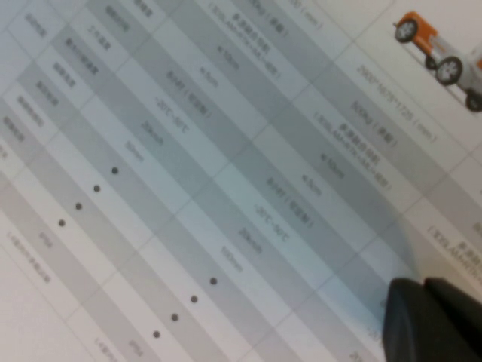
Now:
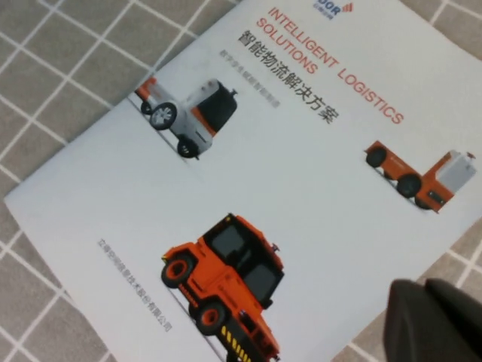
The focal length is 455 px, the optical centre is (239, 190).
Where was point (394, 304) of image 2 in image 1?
on the gripper
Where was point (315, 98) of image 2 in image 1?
out of view
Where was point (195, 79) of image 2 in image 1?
out of view
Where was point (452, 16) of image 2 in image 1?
out of view
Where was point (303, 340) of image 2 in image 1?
out of view
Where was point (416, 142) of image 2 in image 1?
out of view
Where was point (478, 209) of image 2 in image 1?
out of view
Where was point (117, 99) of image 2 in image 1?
out of view
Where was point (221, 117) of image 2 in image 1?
out of view
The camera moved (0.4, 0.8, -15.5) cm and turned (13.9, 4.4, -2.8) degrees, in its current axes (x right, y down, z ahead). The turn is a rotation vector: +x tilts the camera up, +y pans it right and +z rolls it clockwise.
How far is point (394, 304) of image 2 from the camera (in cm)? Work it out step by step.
Match in image 1: it moves with the camera, so can't triangulate
Depth by eye ≈ 11.3 cm
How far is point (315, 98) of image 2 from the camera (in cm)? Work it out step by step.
Match in image 1: out of view, so can't triangulate
Depth by eye ≈ 30.1 cm
